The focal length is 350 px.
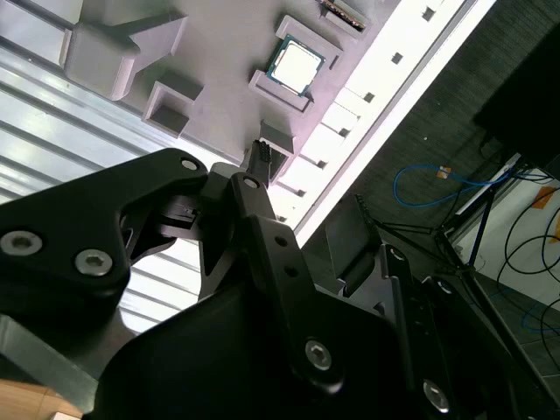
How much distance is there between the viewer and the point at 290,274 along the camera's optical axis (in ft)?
0.275

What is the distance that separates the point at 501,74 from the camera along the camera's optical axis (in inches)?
43.67

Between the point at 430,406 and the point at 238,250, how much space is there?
56mm

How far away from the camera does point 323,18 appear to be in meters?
0.279

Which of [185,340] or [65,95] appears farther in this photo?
[65,95]

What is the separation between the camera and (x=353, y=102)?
324 mm

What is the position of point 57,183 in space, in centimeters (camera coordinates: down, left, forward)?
(-2.7, 23.9, 36.9)

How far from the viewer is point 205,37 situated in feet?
0.939

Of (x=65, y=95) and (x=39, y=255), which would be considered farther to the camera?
(x=65, y=95)

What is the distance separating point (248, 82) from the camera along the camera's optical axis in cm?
30.6

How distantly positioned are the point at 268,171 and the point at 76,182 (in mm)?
67

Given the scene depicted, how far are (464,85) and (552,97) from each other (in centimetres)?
25.2

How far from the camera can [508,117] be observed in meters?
1.069

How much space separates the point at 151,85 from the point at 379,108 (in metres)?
0.210

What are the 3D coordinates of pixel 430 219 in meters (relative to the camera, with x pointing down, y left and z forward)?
(0.045, -0.622, 1.423)

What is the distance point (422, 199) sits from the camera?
137.6cm

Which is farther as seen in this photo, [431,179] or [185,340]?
[431,179]

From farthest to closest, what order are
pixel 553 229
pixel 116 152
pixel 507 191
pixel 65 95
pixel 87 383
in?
pixel 553 229 > pixel 507 191 > pixel 116 152 > pixel 65 95 > pixel 87 383

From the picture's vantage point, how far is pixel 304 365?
2.44 inches

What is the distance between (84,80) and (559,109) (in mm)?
1151

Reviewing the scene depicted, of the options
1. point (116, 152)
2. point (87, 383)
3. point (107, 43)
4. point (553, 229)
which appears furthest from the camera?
point (553, 229)

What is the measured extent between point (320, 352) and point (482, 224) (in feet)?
4.146

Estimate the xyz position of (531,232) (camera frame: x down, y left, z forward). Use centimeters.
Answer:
(9.1, -95.4, 129.4)
